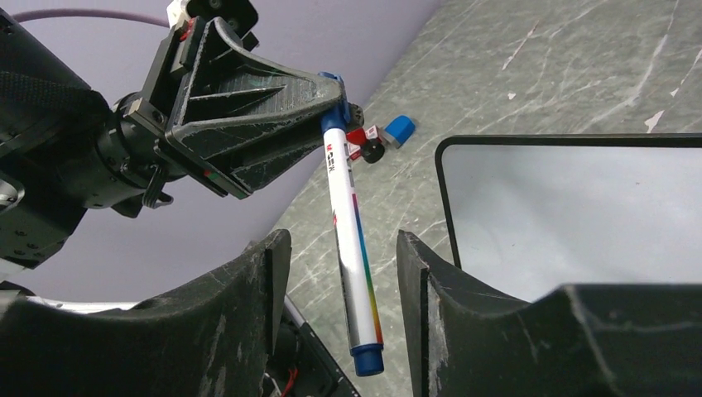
Input: Give me the depth of the spot at pixel <254, 69>. In inches, please. Number only.
Output: 7.8
Input: dist the spot at pixel <516, 69> to the spot at pixel <383, 108>? In inches, please. Number only.
Output: 10.0
Input: Say how far the spot at pixel <112, 318> is from the marker at <352, 248>. In inches, please. Number only.
Output: 3.4
Input: Compare the spot at pixel <114, 187> with the marker at <352, 248>: which one is closer to the camera?
Output: marker at <352, 248>
Input: For the log: distance between the spot at pixel <276, 222> and the spot at pixel <254, 69>? In inches, please. Number only.
Output: 23.1
Input: The spot at pixel <443, 146> or the spot at pixel <112, 318>, farther from camera?
Output: spot at pixel <443, 146>
Input: Camera distance of the spot at pixel <276, 222>? In inches, please. Number only.
Output: 29.9
